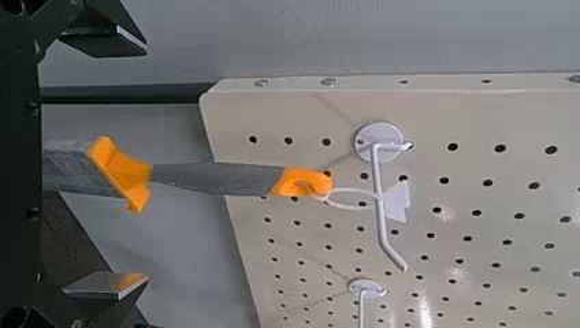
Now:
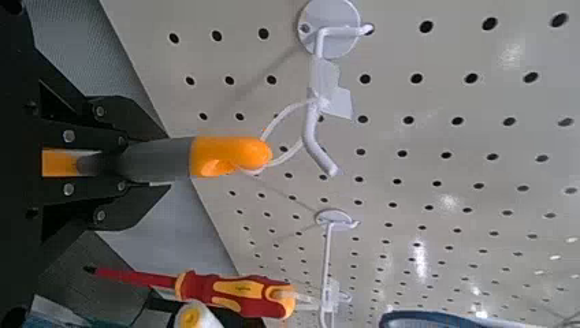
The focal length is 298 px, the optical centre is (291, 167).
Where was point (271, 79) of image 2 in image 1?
[327, 173]
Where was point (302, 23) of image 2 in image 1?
[359, 139]
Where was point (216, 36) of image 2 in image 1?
[288, 140]
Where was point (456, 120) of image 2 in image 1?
[475, 212]
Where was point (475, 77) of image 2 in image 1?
[491, 182]
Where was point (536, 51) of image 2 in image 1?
[536, 168]
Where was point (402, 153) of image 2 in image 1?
[430, 235]
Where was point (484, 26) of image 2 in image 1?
[496, 149]
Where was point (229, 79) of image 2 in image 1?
hidden
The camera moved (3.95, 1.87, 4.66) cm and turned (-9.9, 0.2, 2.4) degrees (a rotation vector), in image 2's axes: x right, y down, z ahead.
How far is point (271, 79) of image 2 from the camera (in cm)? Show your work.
In image 1: (327, 173)
Lens distortion: small
Without the rotation = (327, 173) rotated by (9.9, -0.2, -2.4) degrees = (326, 120)
Shift in x = 326 - 271 = 55 px
Pixels from centre = 326 - 291 = 35 px
Depth = (focal length * move right - pixels from centre * move ahead) / shift = (298 * 3.95 - 35 * 4.66) / 55 = (1177.1 - 163.1) / 55 = 1014 / 55 = 18.4 cm
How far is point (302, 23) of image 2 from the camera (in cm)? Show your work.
In image 1: (359, 139)
Lens distortion: small
Without the rotation = (359, 139) rotated by (9.9, -0.2, -2.4) degrees = (358, 83)
Shift in y = 83 - 23 = 60 px
Pixels from centre = 83 - 167 = -84 px
Depth = (focal length * move down - pixels from centre * move ahead) / shift = (298 * 1.87 - (-84) * 4.66) / 60 = (557.26 - (-391.44)) / 60 = 948.7 / 60 = 15.8 cm
